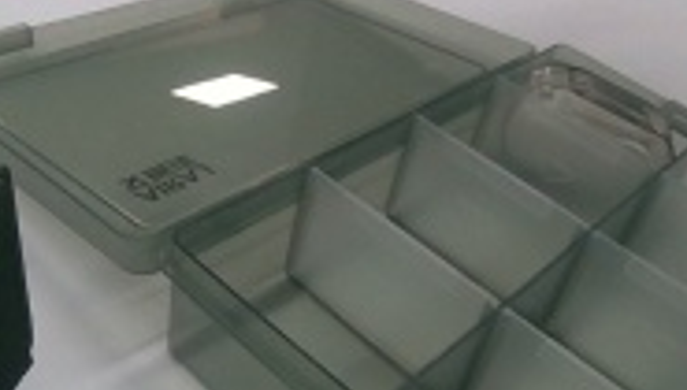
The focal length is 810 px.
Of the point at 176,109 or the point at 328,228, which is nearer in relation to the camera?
the point at 328,228

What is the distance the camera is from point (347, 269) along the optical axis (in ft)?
0.712

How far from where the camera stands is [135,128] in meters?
0.280

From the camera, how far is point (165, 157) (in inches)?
10.70

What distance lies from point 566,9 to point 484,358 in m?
0.305

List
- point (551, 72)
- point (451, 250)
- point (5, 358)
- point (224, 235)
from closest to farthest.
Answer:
point (5, 358), point (224, 235), point (451, 250), point (551, 72)

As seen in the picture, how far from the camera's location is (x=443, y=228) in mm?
250

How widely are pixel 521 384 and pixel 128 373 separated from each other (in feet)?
0.322

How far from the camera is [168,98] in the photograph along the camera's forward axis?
0.296 meters

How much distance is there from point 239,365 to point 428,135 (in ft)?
0.312

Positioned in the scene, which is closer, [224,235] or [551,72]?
[224,235]

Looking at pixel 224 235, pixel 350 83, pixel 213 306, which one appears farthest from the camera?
pixel 350 83

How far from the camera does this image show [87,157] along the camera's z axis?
261 millimetres

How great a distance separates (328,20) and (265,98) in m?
0.077

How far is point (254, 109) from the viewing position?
304mm

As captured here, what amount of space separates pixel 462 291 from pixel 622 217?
0.069 m

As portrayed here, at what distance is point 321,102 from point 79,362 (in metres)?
0.149

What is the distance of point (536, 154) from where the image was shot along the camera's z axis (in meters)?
0.279

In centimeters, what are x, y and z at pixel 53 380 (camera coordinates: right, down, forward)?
(-7.2, 4.6, 20.0)

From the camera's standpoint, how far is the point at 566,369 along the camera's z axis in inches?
7.22

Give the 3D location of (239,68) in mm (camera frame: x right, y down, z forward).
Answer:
(-42, -51, 323)

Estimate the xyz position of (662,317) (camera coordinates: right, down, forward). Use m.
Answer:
(0.084, 0.032, 0.214)

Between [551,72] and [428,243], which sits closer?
[428,243]
